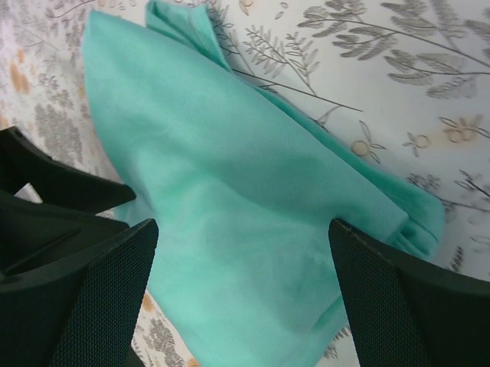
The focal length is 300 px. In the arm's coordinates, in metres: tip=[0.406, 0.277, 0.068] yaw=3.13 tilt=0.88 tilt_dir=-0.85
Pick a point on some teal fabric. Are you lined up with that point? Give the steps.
Teal fabric: at (243, 183)
Going straight down, the gripper lands at: (274, 210)
Error right in the image ≈ -0.016 m
Error up in the image ≈ 0.014 m
Image right, in the arm's axes = (cos(yaw), sin(yaw)) = (cos(3.13), sin(3.13)) = (-1.000, 0.012)
Image up, in the arm's axes = (-sin(yaw), cos(yaw)) = (-0.012, -1.000)
Move = error right × image right + error up × image up = -0.016 × (-1.000, 0.012) + 0.014 × (-0.012, -1.000) = (0.016, -0.014) m
Goal = tip + move = (0.406, 0.277) + (0.016, -0.014) = (0.422, 0.263) m
Distance to move = √(0.016² + (-0.014)²) = 0.021 m
Lined up (within 0.02 m)? 0.021 ≥ 0.02, so no
